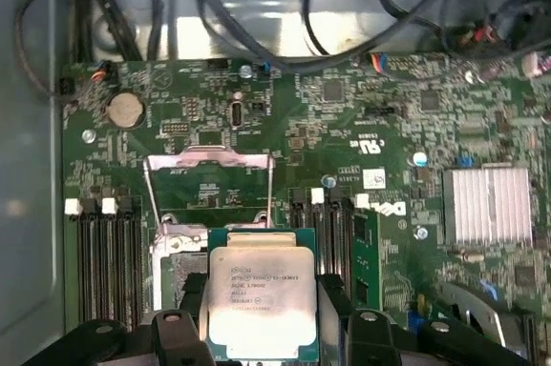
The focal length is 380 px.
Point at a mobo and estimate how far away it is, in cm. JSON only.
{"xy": [370, 110], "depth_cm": 22.1}
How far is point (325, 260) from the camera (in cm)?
22.0
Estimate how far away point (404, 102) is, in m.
0.226
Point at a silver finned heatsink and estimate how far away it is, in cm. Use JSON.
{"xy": [486, 203], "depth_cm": 21.4}
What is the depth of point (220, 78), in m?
0.228
